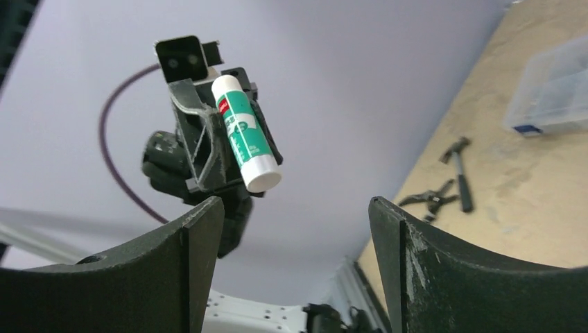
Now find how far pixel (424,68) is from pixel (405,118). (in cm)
12.6 cm
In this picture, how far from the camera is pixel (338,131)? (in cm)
74.8 cm
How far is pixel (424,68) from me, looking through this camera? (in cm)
73.1 cm
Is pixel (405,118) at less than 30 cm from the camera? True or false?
False
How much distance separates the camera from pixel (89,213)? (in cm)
74.6 cm
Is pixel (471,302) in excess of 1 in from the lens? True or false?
True
